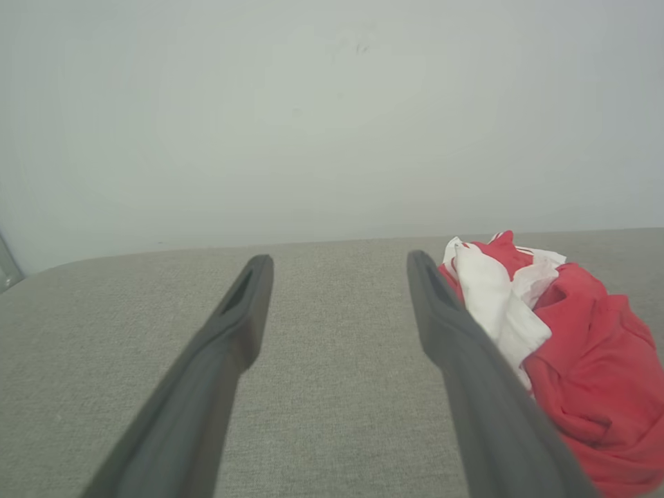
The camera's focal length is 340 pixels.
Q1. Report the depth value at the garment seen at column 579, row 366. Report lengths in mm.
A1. 210

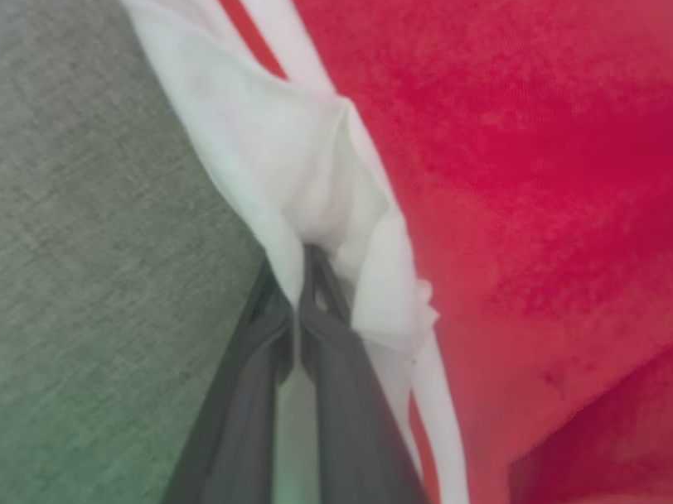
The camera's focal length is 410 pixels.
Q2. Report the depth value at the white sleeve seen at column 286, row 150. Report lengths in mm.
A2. 83

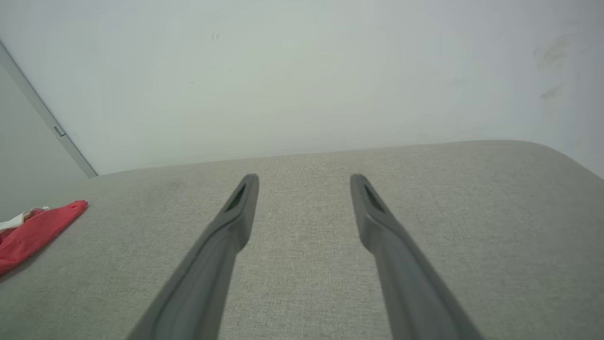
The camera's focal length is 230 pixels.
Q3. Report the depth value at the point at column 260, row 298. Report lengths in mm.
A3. 228

